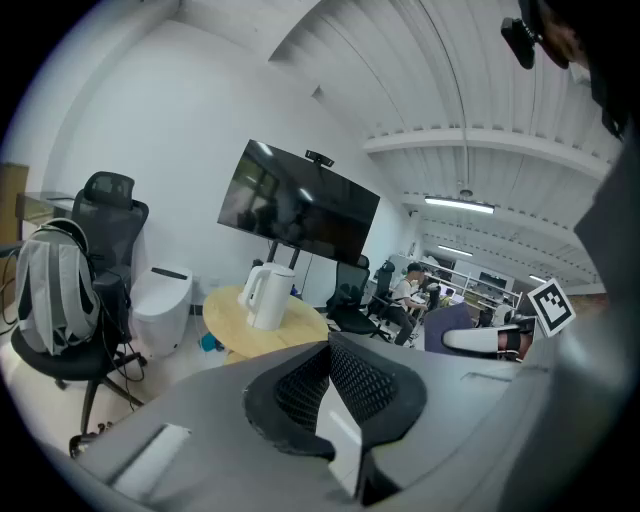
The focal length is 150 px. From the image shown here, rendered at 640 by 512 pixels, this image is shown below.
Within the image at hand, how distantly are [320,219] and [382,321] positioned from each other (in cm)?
180.0

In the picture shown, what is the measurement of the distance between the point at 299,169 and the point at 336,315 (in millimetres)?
1403

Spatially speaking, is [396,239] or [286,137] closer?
[286,137]

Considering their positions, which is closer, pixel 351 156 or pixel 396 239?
pixel 351 156

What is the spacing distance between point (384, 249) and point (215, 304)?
3236 millimetres

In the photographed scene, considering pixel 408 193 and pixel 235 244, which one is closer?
pixel 235 244

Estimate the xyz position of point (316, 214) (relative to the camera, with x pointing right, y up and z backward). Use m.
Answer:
(-0.060, 0.355, -1.188)

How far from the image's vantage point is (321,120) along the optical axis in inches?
57.15

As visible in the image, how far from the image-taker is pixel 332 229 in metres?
1.247

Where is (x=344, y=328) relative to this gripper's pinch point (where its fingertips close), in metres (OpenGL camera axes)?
(0.191, -0.626, -1.266)

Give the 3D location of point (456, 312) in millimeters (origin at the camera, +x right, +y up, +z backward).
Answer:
(189, -78, -168)

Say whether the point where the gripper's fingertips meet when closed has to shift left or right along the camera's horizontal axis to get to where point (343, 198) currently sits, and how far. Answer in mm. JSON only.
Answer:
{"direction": "right", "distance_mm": 157}

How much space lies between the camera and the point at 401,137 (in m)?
1.551

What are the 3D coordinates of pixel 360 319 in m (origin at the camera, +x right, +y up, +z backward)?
(0.413, -0.691, -1.611)

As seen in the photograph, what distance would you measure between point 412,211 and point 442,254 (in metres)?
1.845

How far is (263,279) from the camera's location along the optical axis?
0.497m

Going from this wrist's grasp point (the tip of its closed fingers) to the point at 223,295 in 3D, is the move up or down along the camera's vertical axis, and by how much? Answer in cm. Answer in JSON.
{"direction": "down", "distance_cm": 12.3}

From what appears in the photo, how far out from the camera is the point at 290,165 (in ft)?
3.449

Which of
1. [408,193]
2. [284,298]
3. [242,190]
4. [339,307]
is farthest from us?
[408,193]

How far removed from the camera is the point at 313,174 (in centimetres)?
111.2

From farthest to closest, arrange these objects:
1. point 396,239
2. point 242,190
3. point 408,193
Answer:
1. point 396,239
2. point 408,193
3. point 242,190

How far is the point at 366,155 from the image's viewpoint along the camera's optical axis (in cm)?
209.9

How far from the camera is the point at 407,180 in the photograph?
8.483 feet

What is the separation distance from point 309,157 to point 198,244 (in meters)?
1.230

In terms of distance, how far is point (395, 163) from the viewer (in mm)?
2241

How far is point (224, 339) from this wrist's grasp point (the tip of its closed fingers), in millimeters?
472

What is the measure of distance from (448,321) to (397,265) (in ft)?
11.237
